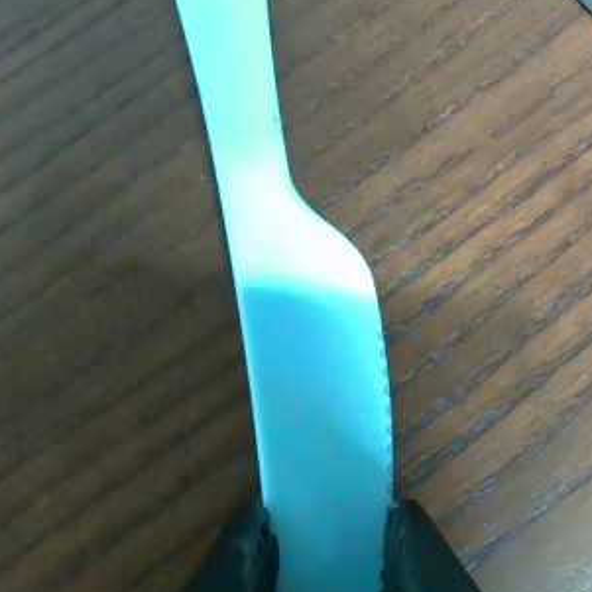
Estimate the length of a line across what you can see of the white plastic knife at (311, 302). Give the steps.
True span ≈ 2.2 cm
Endpoints: (239, 314), (373, 293)
Apparent span = √((373 - 239)² + (314 - 293)²) = 136 px
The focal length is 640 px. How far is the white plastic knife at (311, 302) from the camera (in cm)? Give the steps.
Distance from the camera = focal length · true span / apparent span = 640 · 2.2 / 136 = 10.4 cm
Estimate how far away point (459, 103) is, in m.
0.114
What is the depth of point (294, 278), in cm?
10.4
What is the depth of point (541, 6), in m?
0.118
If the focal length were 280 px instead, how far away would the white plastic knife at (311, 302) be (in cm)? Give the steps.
Distance from the camera = focal length · true span / apparent span = 280 · 2.2 / 136 = 4.5 cm
